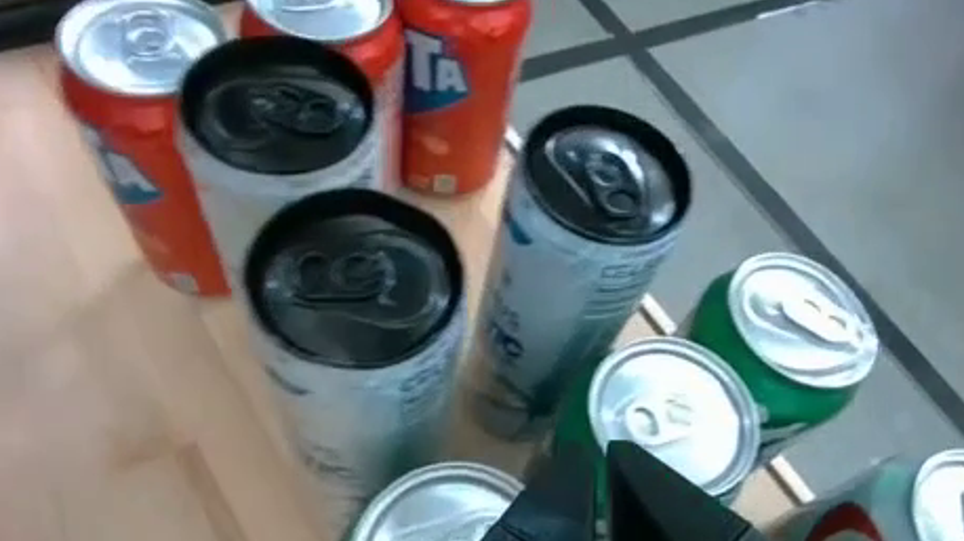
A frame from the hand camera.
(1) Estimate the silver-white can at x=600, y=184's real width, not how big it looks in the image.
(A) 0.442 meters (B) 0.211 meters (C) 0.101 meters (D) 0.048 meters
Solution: D
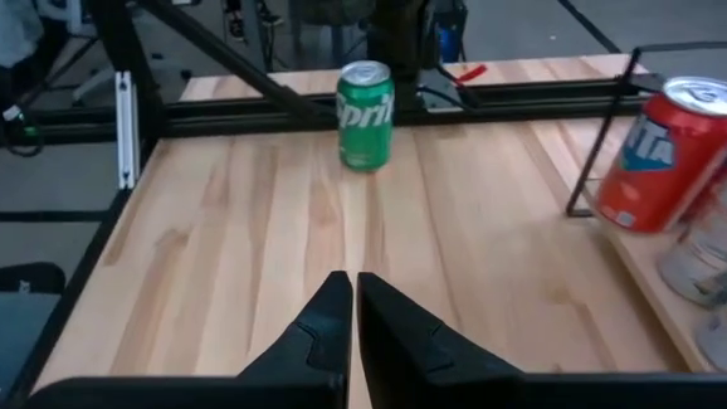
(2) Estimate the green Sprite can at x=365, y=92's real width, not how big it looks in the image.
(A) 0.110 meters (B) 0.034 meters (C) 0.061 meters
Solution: C
